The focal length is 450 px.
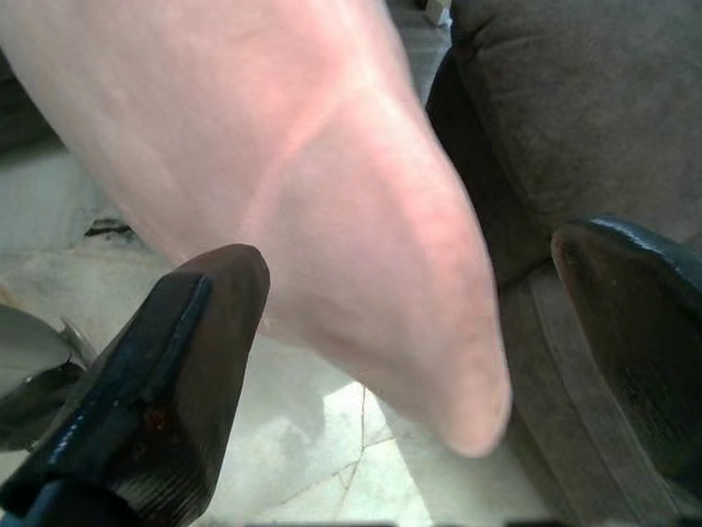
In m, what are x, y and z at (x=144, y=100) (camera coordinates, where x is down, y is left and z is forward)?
(-0.062, 0.078, 0.168)

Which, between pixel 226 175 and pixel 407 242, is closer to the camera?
pixel 407 242

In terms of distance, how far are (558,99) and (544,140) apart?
1.12 inches

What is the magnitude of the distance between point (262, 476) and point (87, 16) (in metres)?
0.652

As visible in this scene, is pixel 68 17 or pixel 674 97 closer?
pixel 68 17

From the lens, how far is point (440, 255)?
0.437 feet

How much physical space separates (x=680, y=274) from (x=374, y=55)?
11.2 cm

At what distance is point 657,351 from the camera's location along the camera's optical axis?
0.072 metres

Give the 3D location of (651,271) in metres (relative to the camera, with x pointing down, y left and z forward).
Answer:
(0.001, -0.049, 0.072)

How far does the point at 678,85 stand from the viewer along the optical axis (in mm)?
299

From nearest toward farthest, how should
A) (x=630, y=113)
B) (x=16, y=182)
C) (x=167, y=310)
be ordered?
1. (x=167, y=310)
2. (x=630, y=113)
3. (x=16, y=182)

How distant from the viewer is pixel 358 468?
0.680m

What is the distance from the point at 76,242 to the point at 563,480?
818 mm

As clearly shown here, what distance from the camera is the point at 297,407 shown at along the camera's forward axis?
0.708m

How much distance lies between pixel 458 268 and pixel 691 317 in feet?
0.236

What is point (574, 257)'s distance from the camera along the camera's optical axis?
0.315ft

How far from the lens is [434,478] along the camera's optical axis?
2.187ft

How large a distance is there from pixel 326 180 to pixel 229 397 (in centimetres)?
8.8

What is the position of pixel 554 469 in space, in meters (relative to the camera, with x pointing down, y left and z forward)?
(0.217, -0.215, 0.472)

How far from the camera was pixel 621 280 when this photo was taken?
0.263 ft

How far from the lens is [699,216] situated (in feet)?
1.139

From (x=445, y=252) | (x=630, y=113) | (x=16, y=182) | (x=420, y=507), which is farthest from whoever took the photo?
(x=16, y=182)

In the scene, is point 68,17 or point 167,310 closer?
point 167,310
